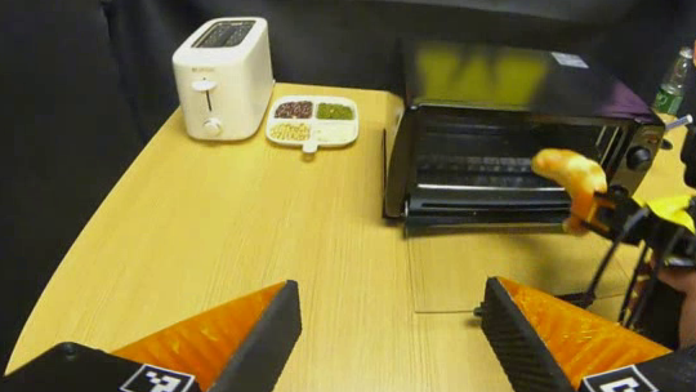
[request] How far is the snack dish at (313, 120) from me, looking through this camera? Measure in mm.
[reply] 634 mm
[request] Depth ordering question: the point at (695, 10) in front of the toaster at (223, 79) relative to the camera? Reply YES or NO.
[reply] NO
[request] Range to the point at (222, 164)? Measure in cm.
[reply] 57.0 cm
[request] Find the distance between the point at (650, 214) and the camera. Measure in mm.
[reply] 242 mm
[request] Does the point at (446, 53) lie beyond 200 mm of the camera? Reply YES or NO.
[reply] YES
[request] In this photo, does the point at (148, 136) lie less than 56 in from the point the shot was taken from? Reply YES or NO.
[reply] YES
